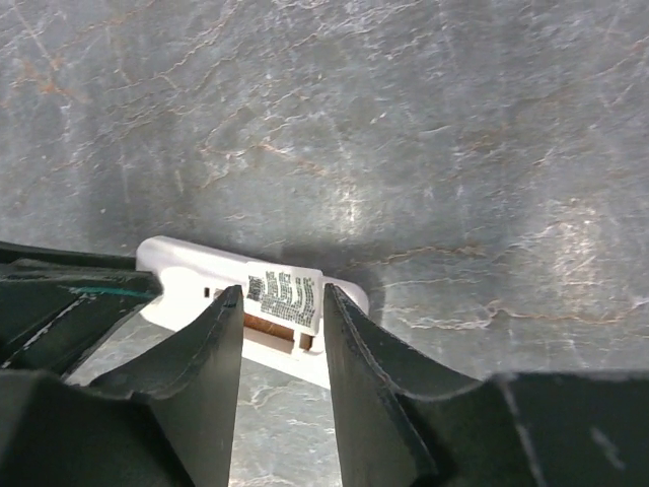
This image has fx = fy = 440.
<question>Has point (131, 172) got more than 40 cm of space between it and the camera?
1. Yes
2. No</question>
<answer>2. No</answer>
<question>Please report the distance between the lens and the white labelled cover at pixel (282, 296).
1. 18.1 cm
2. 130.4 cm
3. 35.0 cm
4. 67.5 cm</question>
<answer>1. 18.1 cm</answer>
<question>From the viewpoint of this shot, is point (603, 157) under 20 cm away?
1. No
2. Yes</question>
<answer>2. Yes</answer>
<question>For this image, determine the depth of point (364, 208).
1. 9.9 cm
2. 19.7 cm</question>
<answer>2. 19.7 cm</answer>
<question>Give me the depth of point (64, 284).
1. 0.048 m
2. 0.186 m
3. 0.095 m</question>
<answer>2. 0.186 m</answer>
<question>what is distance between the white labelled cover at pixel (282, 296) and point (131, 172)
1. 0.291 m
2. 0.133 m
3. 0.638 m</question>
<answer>2. 0.133 m</answer>
